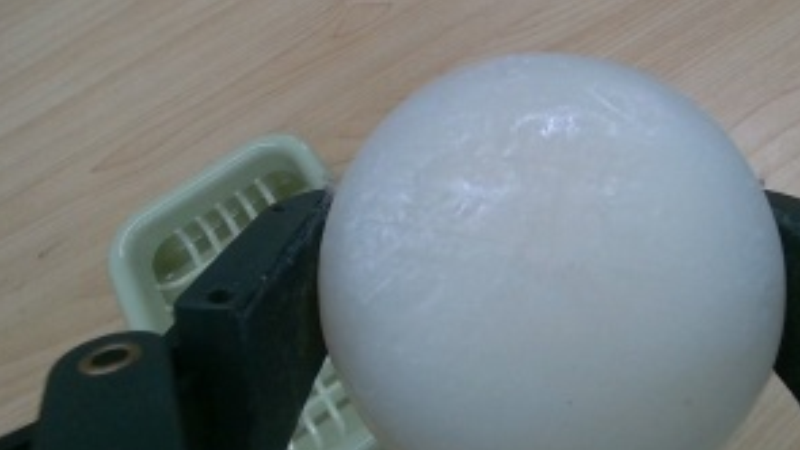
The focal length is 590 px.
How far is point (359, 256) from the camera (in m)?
0.075
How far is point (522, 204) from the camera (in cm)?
7.0
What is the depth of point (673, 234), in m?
0.070
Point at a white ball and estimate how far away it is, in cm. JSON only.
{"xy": [551, 280], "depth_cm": 6.8}
